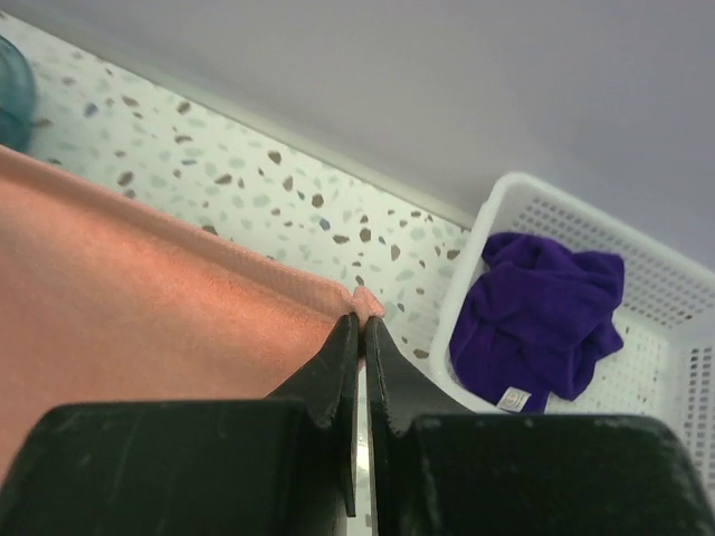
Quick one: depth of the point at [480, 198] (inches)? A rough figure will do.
22 in
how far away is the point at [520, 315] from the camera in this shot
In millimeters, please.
471 mm
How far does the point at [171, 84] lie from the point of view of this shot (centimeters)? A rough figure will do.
55 cm
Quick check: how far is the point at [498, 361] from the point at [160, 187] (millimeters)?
426 mm
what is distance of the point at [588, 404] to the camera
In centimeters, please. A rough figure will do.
51 cm
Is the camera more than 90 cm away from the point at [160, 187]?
No
